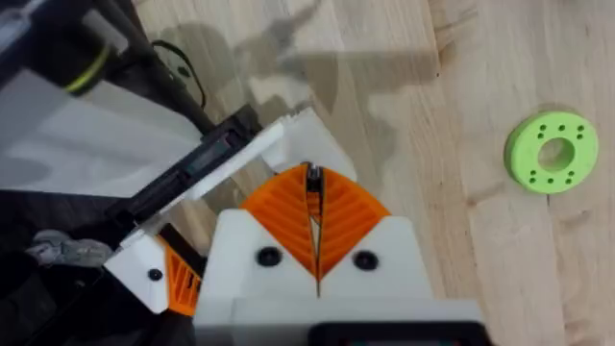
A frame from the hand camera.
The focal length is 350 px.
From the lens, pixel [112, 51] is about 10.0 centimeters away.
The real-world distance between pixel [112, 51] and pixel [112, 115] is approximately 4.3 centimeters.
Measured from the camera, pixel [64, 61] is 9.1 centimeters away.
